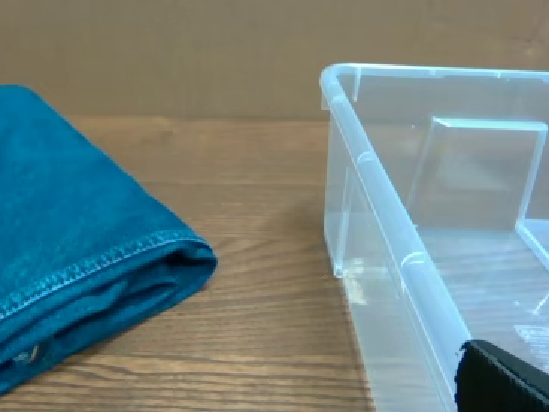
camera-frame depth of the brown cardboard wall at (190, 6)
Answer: approx. 54.4 centimetres
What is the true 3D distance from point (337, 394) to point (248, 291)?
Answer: approx. 9.6 centimetres
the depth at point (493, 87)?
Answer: approx. 38.6 centimetres
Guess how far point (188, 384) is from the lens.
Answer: approx. 28.2 centimetres
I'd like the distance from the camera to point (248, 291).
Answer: approx. 35.1 centimetres
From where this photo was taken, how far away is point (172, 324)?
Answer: approx. 31.8 centimetres
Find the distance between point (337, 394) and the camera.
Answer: approx. 28.8 centimetres
